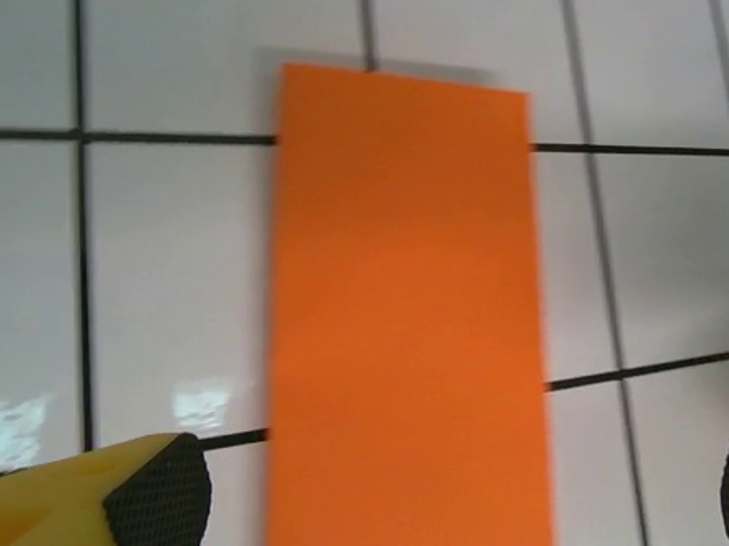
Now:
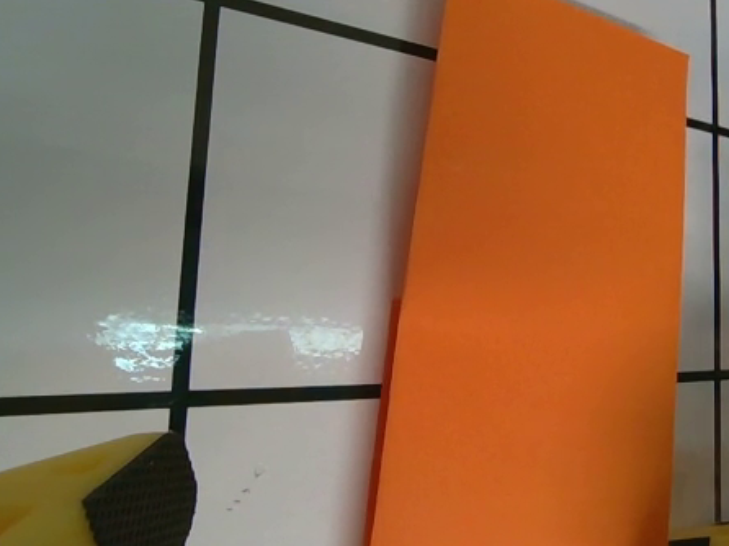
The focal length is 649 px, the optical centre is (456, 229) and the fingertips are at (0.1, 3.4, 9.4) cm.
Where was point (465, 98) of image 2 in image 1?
[314, 174]
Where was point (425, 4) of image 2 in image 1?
[273, 100]
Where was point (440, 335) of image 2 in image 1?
[314, 380]
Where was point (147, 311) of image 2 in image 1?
[45, 394]
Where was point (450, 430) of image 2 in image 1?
[334, 460]
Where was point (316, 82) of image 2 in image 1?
[179, 186]
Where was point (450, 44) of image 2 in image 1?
[288, 134]
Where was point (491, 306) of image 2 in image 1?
[362, 347]
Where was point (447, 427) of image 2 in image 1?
[331, 457]
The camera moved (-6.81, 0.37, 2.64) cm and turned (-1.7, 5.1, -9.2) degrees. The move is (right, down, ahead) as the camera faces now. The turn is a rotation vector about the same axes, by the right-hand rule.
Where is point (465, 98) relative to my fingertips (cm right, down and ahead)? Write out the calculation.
Match in image 1: (314, 174)
Lens distortion: small
With the camera's turn undone = (314, 174) rotated by (1.7, -5.1, 9.2) degrees = (264, 126)
Parallax in x = 264 - 465 = -201 px
Pixels from centre = 264 - 456 = -192 px
Depth = (focal length · move right - pixels from centre · move ahead) / parallax = (649 · (-6.81) - (-192) · 2.64) / (-201) = (-4419.69 - (-506.88)) / (-201) = -3912.81 / (-201) = 19.5 cm
Right of the camera = (x - centre x) · depth / focal length = (465 - 456) · 19.5 / 649 = 0.3 cm
Down from the camera = (y - centre y) · depth / focal length = (98 - 229) · 19.5 / 649 = -3.9 cm
Offset = (right, down, depth) - fingertips = (0.3, -3.9, 19.5) - (0.1, 3.4, 9.4) = (0.2, -7.3, 10.1) cm
If I closed now, would that point be between the fingertips? no
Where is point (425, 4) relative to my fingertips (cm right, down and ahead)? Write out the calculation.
Match in image 1: (273, 100)
Lens distortion: small
With the camera's turn undone = (273, 100) rotated by (1.7, -5.1, 9.2) degrees = (233, 43)
Parallax in x = 233 - 425 = -192 px
Pixels from centre = 233 - 456 = -223 px
Depth = (focal length · move right - pixels from centre · move ahead) / parallax = (649 · (-6.81) - (-223) · 2.64) / (-192) = (-4419.69 - (-588.72)) / (-192) = -3830.97 / (-192) = 20.0 cm
Right of the camera = (x - centre x) · depth / focal length = (425 - 456) · 20.0 / 649 = -1.0 cm
Down from the camera = (y - centre y) · depth / focal length = (4 - 229) · 20.0 / 649 = -6.9 cm
Offset = (right, down, depth) - fingertips = (-1.0, -6.9, 20.0) - (0.1, 3.4, 9.4) = (-1.1, -10.3, 10.6) cm
If I closed now, would that point be between the fingertips? no
